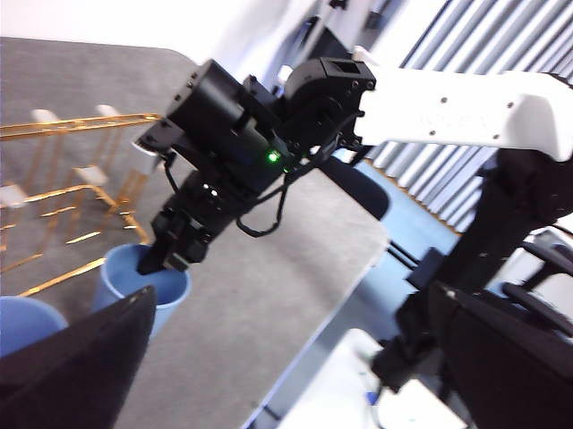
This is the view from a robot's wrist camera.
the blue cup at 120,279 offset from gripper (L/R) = left by 17 cm
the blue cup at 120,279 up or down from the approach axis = down
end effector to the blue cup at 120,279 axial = 24 cm
